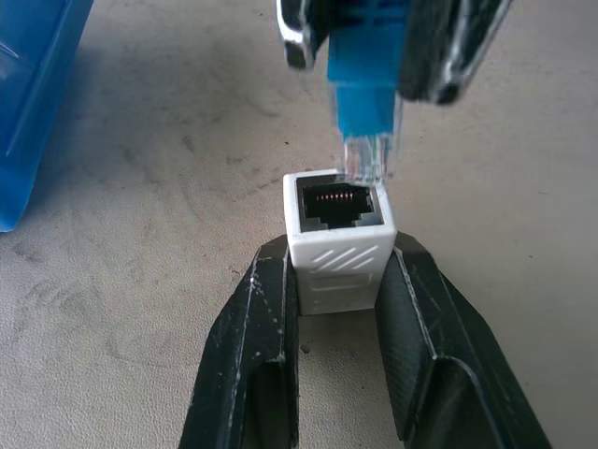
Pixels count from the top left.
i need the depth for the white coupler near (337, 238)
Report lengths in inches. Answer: 2.8
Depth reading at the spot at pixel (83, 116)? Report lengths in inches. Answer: 5.0
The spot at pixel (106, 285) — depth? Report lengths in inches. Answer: 3.7
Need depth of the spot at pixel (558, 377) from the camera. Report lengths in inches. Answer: 3.3
